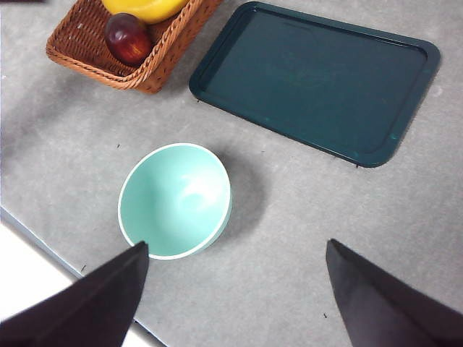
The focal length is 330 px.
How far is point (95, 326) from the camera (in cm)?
8.6
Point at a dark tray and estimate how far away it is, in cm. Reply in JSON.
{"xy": [318, 80], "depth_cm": 38.8}
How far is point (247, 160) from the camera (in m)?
0.381
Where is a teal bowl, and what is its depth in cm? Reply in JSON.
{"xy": [175, 200], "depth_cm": 38.2}
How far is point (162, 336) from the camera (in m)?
0.333
